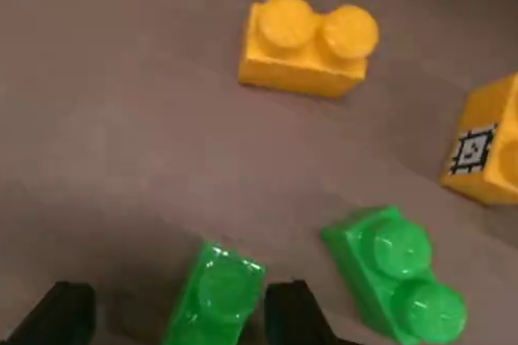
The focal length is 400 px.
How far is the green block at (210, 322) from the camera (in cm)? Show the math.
Actual span ≈ 3.3 cm
Edge pixels: (174, 308), (240, 334)
Span in pixels = sqrt((240 - 174)^2 + (334 - 308)^2) = 71 px
Distance = focal length * actual span / span in pixels = 400 * 3.3 / 71 = 18.6 cm
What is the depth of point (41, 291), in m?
0.21
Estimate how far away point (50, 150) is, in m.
0.22
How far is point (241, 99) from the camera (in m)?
0.24
